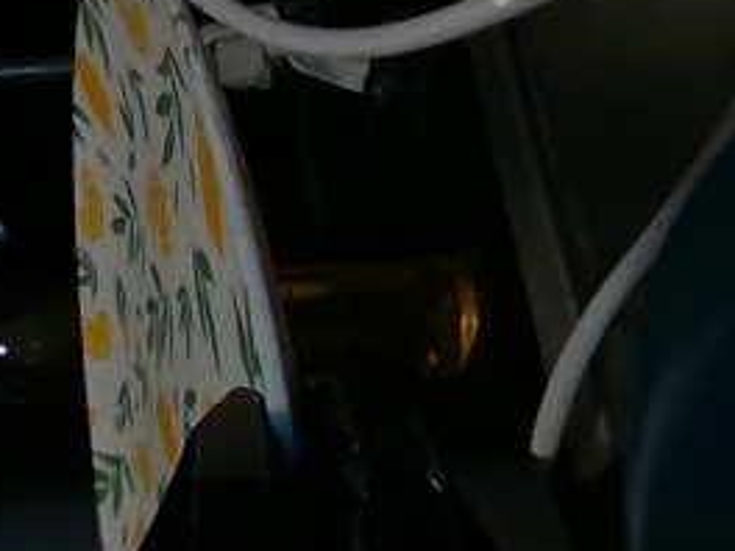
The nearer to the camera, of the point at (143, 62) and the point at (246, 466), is the point at (246, 466).
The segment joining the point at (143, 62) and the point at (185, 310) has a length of 3.7 centimeters.
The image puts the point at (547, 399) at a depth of 45.5 centimeters.
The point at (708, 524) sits 26.6 centimeters from the camera.
